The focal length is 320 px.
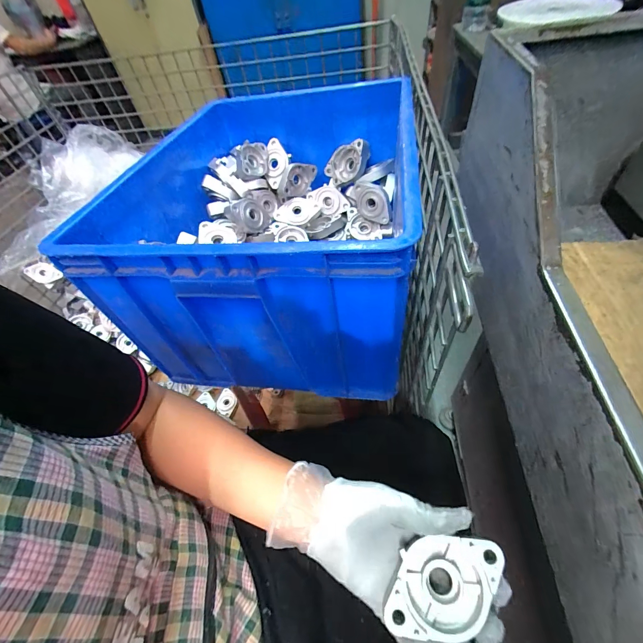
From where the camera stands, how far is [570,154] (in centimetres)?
50.1

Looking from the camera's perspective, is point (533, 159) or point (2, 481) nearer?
point (2, 481)

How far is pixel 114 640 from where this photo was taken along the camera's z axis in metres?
0.191

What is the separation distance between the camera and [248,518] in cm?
30.6

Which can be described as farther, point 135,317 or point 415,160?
point 135,317

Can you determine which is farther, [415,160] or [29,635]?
[415,160]

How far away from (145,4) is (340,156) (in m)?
2.304

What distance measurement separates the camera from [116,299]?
405mm

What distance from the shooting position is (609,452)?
0.201 m

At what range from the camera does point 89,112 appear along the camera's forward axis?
1.046 meters

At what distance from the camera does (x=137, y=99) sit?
0.991 metres

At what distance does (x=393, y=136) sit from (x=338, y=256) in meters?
0.561

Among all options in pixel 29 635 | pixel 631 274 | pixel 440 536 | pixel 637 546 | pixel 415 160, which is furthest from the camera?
pixel 415 160

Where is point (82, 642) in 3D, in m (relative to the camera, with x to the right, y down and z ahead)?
(-0.130, 0.174, 0.173)

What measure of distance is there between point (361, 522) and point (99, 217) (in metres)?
0.457

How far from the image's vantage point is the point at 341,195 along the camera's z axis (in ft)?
2.307

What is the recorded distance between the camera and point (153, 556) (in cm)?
23.6

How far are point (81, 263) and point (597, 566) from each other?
1.710ft

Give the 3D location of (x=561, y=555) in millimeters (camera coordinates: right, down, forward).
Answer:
(193, 188, 256)

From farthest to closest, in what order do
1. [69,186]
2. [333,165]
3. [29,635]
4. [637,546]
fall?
1. [69,186]
2. [333,165]
3. [637,546]
4. [29,635]

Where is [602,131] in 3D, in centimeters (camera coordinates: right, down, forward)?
(41.4, -28.1, 47.0)

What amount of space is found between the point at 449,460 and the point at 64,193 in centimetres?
132.5

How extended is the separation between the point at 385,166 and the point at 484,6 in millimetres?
1653
